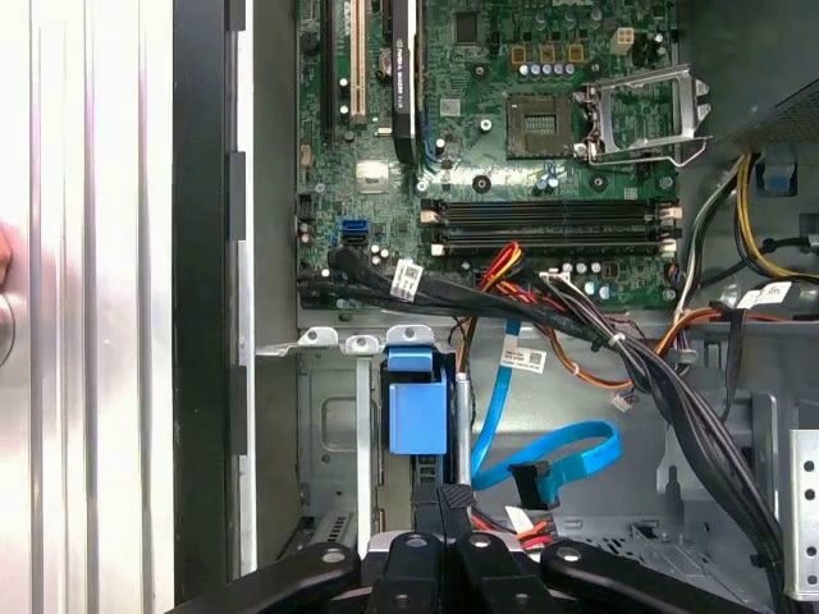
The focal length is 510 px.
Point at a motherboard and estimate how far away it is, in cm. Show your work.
Position in the image: (458, 134)
Edge pixels: (298, 154), (672, 154)
Size in pixels = 672 - 298 = 374 px
Physical size ≈ 23.7 cm
Depth = focal length * physical size / size in pixels = 510 * 23.7 / 374 = 32.3 cm
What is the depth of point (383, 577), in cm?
10.1
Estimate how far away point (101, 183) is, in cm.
35.7
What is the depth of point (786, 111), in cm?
25.0
